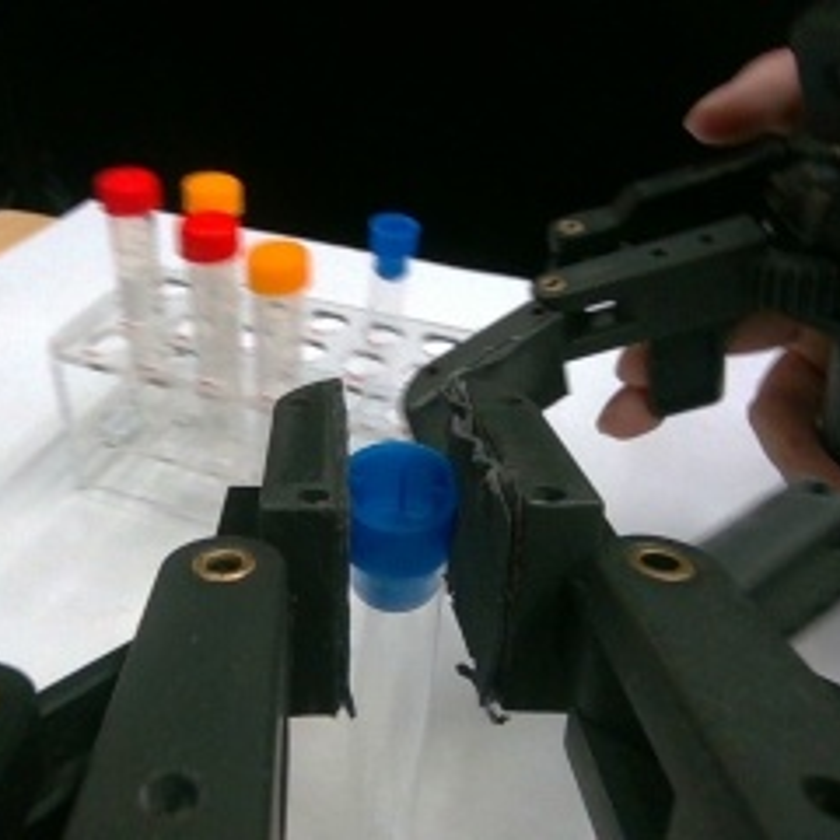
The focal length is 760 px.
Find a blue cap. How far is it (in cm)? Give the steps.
Position in the image: (404, 498)
Endpoints: (404, 442), (404, 610)
Size in the image = 610 - 442 = 168 px
Actual size ≈ 2.0 cm
Depth = focal length * actual size / size in the image = 760 * 2.0 / 168 = 9.0 cm
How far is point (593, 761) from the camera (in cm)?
7.0
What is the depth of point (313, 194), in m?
1.05
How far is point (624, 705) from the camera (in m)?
0.07
